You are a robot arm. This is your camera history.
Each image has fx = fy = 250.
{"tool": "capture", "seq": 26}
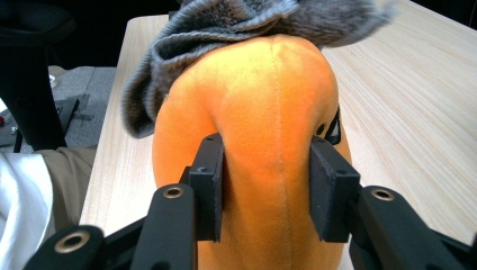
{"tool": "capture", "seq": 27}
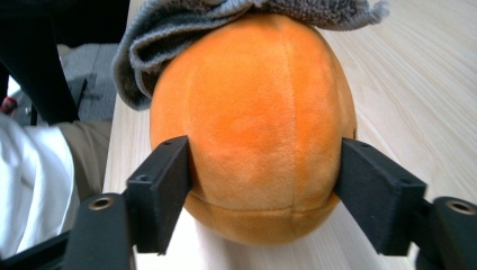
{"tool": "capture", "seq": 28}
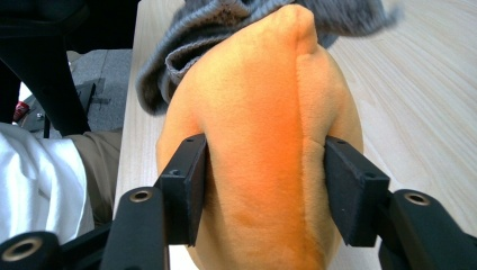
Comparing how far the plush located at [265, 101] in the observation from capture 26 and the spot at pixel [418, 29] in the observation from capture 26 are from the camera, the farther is the spot at pixel [418, 29] in the observation from capture 26.
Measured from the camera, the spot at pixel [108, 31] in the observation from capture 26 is 113.3 centimeters away.
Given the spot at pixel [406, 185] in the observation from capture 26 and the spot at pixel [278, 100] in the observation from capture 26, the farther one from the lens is the spot at pixel [406, 185] in the observation from capture 26.
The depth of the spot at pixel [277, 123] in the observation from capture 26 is 8.3 centimeters.
